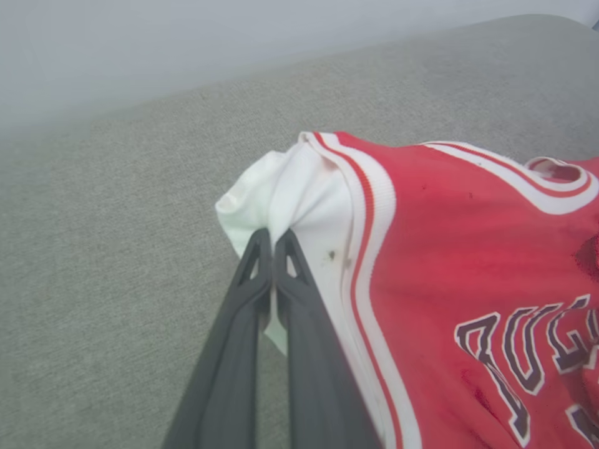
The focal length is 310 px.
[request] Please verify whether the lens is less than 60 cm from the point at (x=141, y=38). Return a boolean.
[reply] true
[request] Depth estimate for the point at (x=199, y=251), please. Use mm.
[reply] 206 mm
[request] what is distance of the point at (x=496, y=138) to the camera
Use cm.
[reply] 28.3 cm
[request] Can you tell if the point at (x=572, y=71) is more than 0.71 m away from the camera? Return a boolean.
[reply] false
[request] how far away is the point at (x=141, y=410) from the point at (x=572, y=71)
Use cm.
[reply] 55.1 cm
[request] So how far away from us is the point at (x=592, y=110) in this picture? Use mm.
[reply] 327 mm
